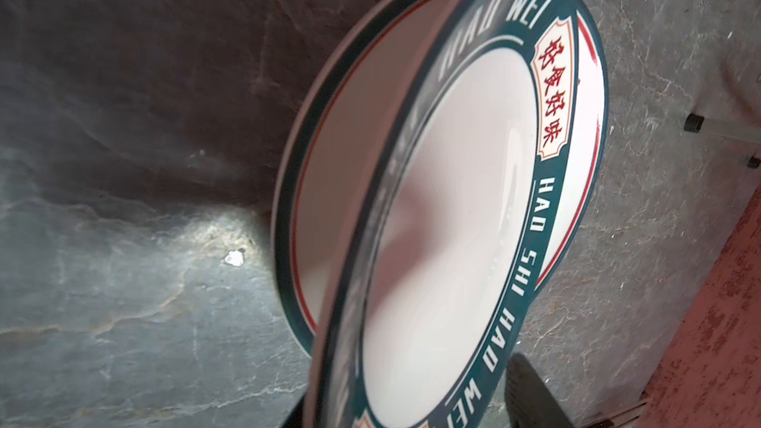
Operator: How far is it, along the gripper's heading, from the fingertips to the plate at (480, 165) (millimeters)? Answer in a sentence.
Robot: The gripper's remaining advance to be level with the plate at (480, 165) is 60 millimeters.
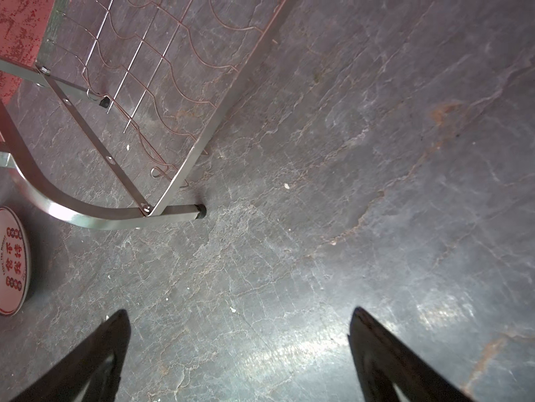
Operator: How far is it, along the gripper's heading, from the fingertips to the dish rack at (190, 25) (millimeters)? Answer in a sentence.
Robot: The gripper's remaining advance to be level with the dish rack at (190, 25) is 270 millimeters.
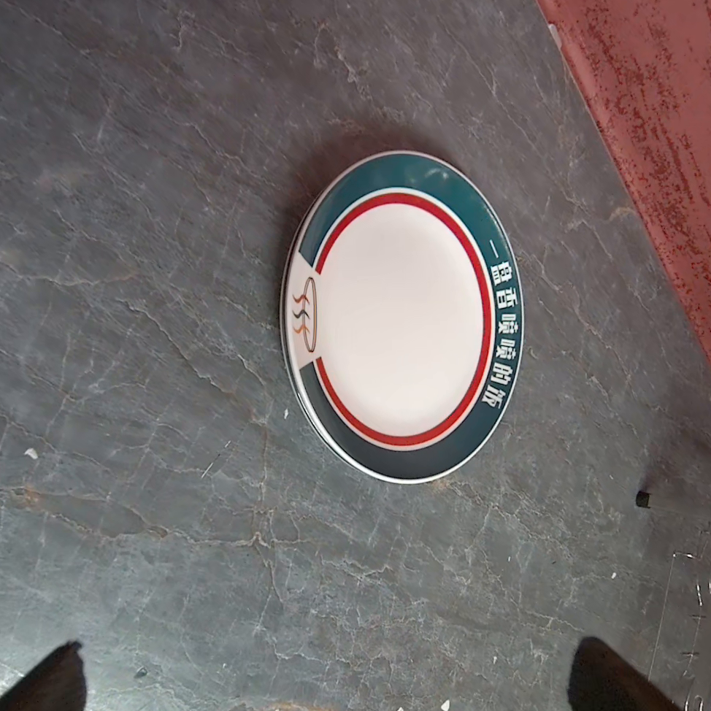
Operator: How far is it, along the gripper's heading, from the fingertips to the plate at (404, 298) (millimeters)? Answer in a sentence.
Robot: The gripper's remaining advance to be level with the plate at (404, 298) is 271 millimeters.
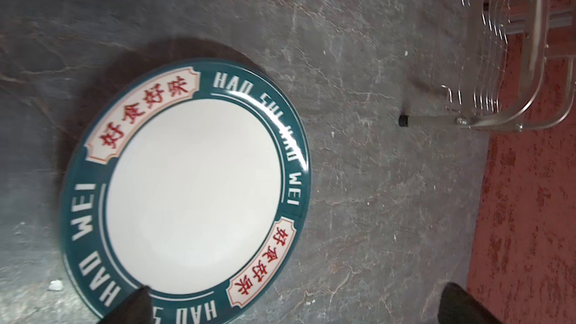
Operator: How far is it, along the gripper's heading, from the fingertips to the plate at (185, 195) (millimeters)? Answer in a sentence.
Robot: The gripper's remaining advance to be level with the plate at (185, 195) is 98 millimeters.
